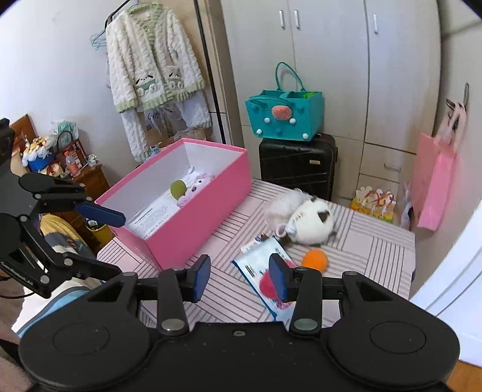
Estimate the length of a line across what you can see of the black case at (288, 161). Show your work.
Physical size ≈ 35.7 cm
Endpoints: (259, 157), (334, 168)
Size in the image = sqrt((334 - 259)^2 + (168 - 157)^2) = 76 px
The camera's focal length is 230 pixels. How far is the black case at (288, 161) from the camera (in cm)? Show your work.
Depth = focal length * physical size / size in the image = 230 * 35.7 / 76 = 108.0 cm
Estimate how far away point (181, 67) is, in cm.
112.1
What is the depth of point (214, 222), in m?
0.443
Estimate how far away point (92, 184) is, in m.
1.232
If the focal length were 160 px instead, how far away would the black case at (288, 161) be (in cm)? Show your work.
Depth = focal length * physical size / size in the image = 160 * 35.7 / 76 = 75.2 cm
